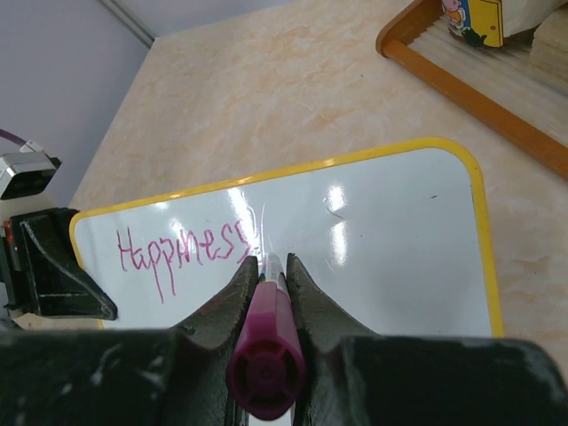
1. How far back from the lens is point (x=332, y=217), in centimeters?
21.4
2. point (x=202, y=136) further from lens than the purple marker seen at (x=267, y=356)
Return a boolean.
true
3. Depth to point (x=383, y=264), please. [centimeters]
20.5
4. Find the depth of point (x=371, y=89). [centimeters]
44.7
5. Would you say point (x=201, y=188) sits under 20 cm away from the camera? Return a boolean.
false
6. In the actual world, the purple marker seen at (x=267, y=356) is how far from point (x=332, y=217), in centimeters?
15.0
